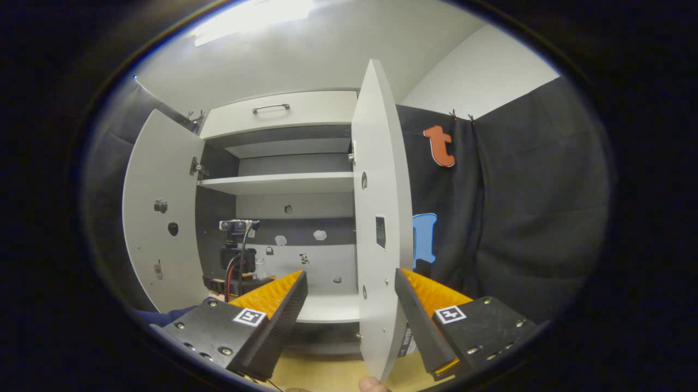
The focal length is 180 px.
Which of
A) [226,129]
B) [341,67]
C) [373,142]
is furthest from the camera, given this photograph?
[341,67]

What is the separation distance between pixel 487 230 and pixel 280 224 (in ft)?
3.400

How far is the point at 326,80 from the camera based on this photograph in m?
1.444

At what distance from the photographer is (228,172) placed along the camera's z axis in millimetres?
571

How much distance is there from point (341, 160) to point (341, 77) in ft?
4.817

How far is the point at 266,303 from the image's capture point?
3.40 inches

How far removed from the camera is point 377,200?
0.236m

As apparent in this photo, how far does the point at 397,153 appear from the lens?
170 mm

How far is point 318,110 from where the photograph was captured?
0.443 m

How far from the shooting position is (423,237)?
0.759 m

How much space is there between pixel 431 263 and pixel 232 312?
884 millimetres

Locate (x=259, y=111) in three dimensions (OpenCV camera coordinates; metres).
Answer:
(-0.281, -0.315, 0.426)

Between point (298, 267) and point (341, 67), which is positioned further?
point (341, 67)

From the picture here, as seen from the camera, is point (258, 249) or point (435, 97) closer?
point (258, 249)

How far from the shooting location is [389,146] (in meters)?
0.176

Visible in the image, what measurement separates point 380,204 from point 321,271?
0.585m

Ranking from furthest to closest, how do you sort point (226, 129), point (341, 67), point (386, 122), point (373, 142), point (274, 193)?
point (341, 67), point (274, 193), point (226, 129), point (373, 142), point (386, 122)

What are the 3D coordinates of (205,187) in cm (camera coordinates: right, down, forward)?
(-47.6, -4.7, 43.1)

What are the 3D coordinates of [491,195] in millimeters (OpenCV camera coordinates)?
(768, -28, 725)

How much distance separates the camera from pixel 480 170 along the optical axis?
2.572ft

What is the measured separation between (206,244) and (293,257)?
364mm

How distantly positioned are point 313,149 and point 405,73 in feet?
5.883
